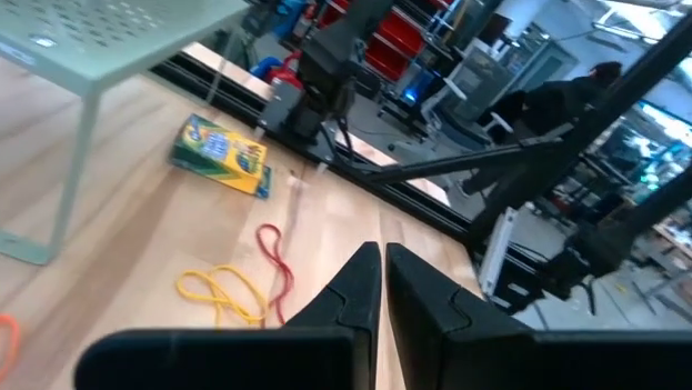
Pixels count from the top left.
front-most of pixel (661, 103), pixel (551, 360) = pixel (551, 360)
farther-by pixel (449, 209) vs pixel (201, 227) = 33.2 cm
pixel (12, 316) z distance from camera = 21.8 cm
pixel (49, 211) z-depth = 27.6 cm
